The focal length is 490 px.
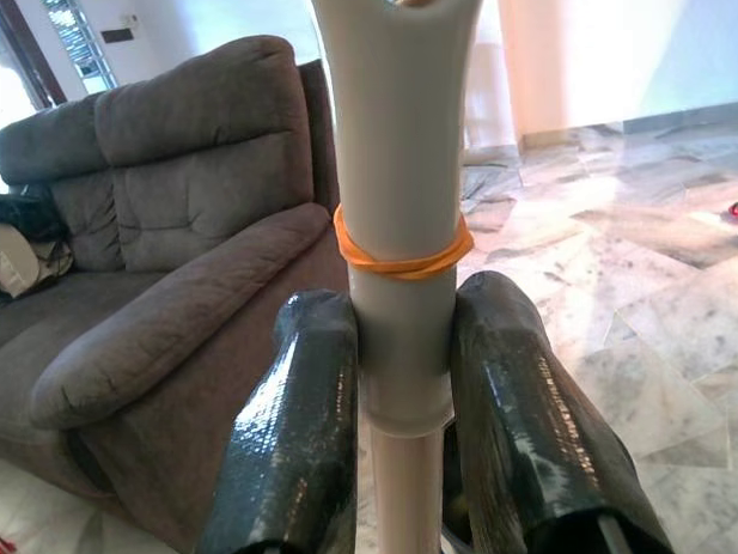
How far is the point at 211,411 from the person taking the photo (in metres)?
0.85

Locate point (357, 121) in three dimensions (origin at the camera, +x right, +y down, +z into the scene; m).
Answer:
(-0.002, -0.023, 0.071)

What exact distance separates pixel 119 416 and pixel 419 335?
0.81 m

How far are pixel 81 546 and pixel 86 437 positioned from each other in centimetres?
46.9

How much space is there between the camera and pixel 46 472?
94.4 cm

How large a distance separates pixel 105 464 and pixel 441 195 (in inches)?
38.62

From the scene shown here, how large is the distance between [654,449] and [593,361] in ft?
0.90

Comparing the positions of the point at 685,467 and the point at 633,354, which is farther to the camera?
the point at 633,354

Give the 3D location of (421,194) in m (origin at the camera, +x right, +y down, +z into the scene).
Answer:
(0.008, -0.013, 0.075)

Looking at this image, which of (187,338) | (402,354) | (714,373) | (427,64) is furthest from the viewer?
(714,373)

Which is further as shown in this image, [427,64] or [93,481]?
[93,481]

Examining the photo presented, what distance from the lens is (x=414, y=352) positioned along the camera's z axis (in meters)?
0.09

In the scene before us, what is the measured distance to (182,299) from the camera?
845 millimetres

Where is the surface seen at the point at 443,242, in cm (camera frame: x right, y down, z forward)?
(1.2, -0.6, 8.1)

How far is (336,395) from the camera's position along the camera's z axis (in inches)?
2.50

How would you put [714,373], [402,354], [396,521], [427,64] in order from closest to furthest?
[427,64] < [402,354] < [396,521] < [714,373]

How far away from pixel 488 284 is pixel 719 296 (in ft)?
4.82

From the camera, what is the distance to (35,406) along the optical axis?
30.53 inches

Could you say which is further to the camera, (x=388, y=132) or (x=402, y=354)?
(x=402, y=354)

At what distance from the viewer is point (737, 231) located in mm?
1500

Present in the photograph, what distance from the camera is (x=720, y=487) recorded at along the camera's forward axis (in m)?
0.85

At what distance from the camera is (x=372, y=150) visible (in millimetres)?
72

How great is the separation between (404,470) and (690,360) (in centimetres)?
123.2
